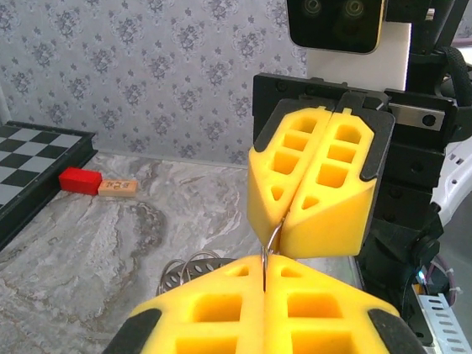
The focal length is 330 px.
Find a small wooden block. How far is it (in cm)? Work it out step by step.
Pixel: (111, 187)
Opposite edges: (98, 187), (136, 187)
Apparent size = 136 - 98 = 38 px
True size ~ 6.2 cm
Distance from the camera = focal length * true size / apparent size = 330 * 6.2 / 38 = 53.8 cm
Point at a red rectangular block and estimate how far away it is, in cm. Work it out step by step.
Pixel: (75, 181)
Opposite edges: (59, 177), (99, 184)
Apparent size = sqrt((99 - 59)**2 + (184 - 177)**2) = 41 px
True size ~ 6.7 cm
Distance from the camera = focal length * true size / apparent size = 330 * 6.7 / 41 = 53.9 cm
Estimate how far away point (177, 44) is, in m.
0.635
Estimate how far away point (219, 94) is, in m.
0.685
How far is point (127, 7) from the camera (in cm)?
60.1
